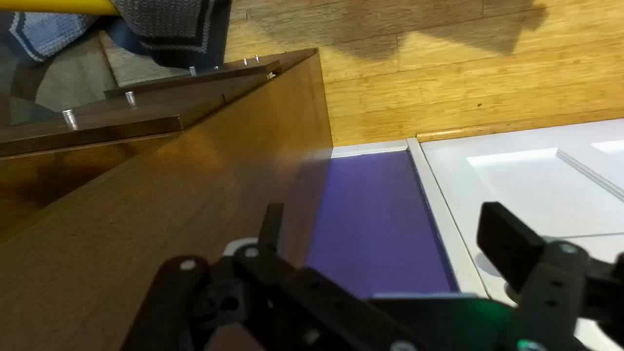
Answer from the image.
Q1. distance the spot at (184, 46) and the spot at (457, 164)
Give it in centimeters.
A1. ~101.3cm

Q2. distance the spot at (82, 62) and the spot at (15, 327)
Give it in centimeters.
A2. ~147.6cm

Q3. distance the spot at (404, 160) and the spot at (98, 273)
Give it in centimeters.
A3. ~114.6cm

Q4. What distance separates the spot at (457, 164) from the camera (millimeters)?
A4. ~1200mm

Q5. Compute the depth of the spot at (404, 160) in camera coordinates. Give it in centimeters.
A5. ~126.7cm

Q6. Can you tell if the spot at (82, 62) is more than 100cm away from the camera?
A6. yes

